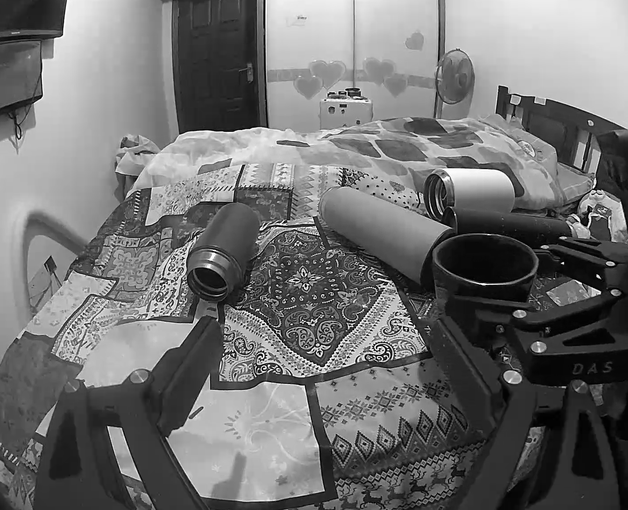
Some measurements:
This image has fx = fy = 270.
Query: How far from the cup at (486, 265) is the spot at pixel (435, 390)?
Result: 101 millimeters
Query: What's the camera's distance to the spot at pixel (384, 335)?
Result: 216 millimeters
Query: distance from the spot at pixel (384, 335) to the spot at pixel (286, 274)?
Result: 127 millimeters
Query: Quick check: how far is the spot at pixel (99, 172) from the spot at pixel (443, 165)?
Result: 1734 millimeters
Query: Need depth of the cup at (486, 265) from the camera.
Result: 178 millimeters
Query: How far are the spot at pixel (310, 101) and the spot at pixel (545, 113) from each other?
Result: 1674 millimeters
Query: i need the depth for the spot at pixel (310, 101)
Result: 1898 millimeters
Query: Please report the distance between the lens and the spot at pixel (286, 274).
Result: 294 millimeters
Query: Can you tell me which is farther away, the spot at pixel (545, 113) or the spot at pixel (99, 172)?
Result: the spot at pixel (99, 172)
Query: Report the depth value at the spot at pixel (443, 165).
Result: 747 millimeters
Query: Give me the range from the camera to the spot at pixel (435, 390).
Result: 165 millimeters
